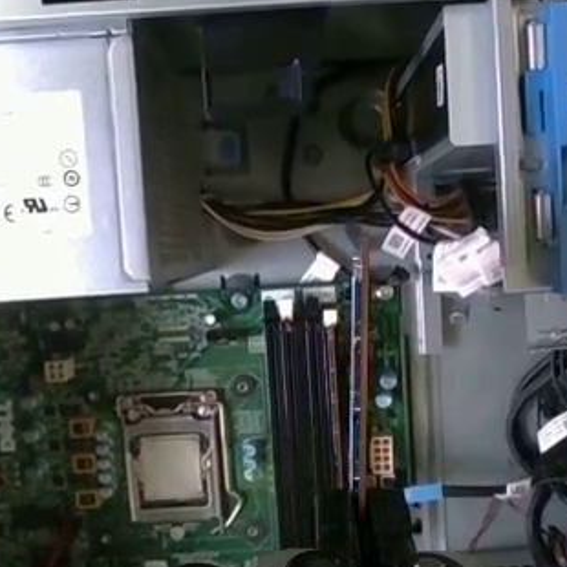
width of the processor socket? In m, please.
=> 0.049 metres
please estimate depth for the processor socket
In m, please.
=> 0.361 metres
